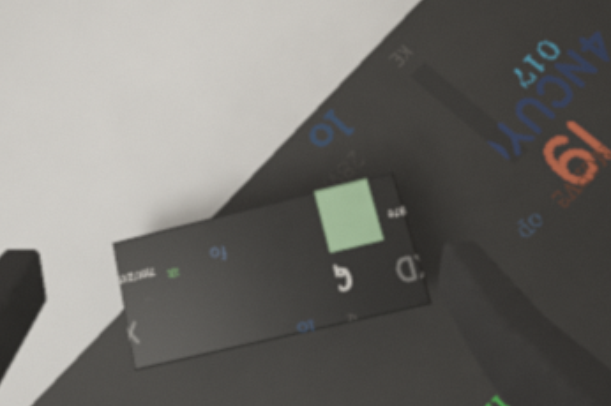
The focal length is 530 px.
what sideways move puts the gripper in line with the box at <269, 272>?
right: 0.8 cm
How deep is the box relative to the fingertips, in the gripper's pointing direction?
6.0 cm
Forward distance along the gripper's pointing direction, fingertips to pixel <228, 172>?
10.4 cm
What's the horizontal offset of pixel <228, 172> from the tool tip in this view?
left: 0.6 cm
